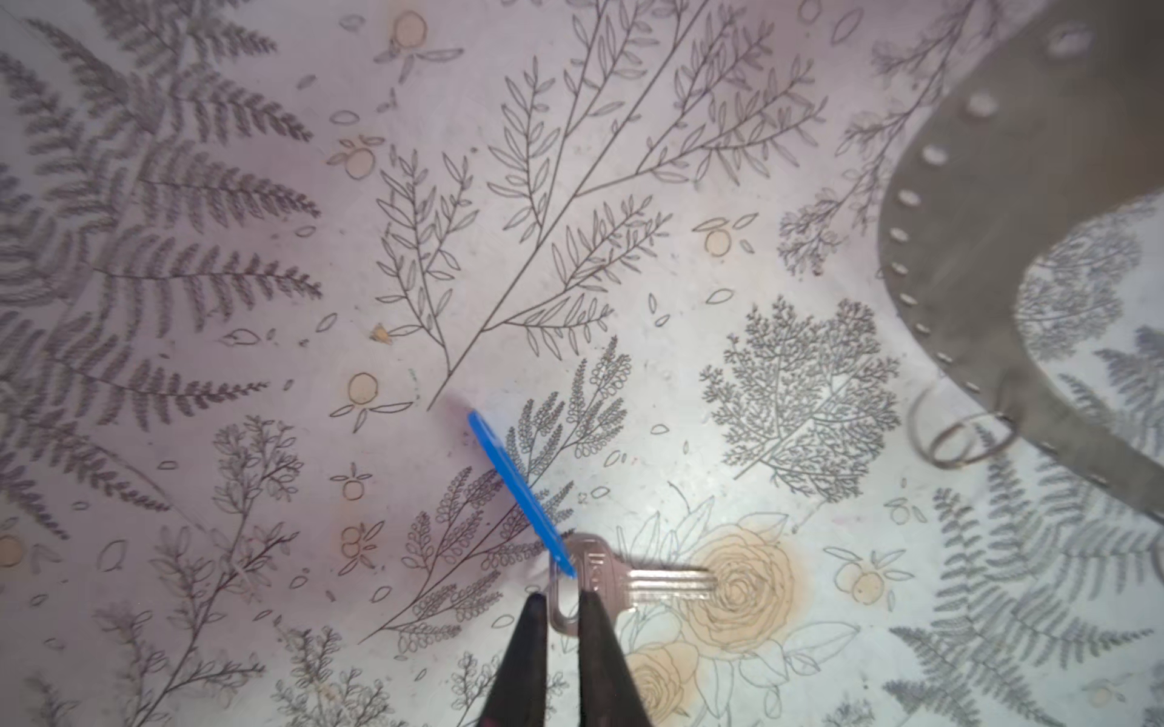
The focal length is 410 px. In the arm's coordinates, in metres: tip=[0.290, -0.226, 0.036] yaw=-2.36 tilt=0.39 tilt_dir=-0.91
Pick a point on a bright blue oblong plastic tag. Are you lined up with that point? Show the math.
Bright blue oblong plastic tag: at (516, 491)
Spot straight below the gripper: (557, 560)
Gap right in the picture ~ -0.012 m
Gap up in the picture ~ 0.020 m
Picture right, in the arm's axes = (cos(yaw), sin(yaw)) = (cos(-2.36), sin(-2.36)) = (-0.710, -0.704)
Picture up, in the arm's axes = (-sin(yaw), cos(yaw)) = (0.704, -0.710)
Move = gap right * picture right + gap up * picture up = -0.012 * (-0.710, -0.704) + 0.020 * (0.704, -0.710) = (0.023, -0.006) m
Target = tip + move = (0.290, -0.226) + (0.023, -0.006) = (0.313, -0.232) m
Length of the move = sqrt(0.023**2 + (-0.006)**2) = 0.024 m
Lined up (within 0.02 m)? 0.024 >= 0.02, so no
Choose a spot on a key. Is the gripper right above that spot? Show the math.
Key: at (629, 585)
Spot straight below the gripper: (557, 560)
Gap right in the picture ~ 0.022 m
Gap up in the picture ~ -0.011 m
Picture right, in the arm's axes = (cos(yaw), sin(yaw)) = (cos(-2.36), sin(-2.36)) = (-0.710, -0.704)
Picture up, in the arm's axes = (-sin(yaw), cos(yaw)) = (0.704, -0.710)
Move = gap right * picture right + gap up * picture up = 0.022 * (-0.710, -0.704) + (-0.011) * (0.704, -0.710) = (-0.023, -0.008) m
Target = tip + move = (0.290, -0.226) + (-0.023, -0.008) = (0.267, -0.234) m
Length of the move = sqrt((-0.023)**2 + (-0.008)**2) = 0.024 m
Lined up (within 0.02 m)? 0.024 >= 0.02, so no
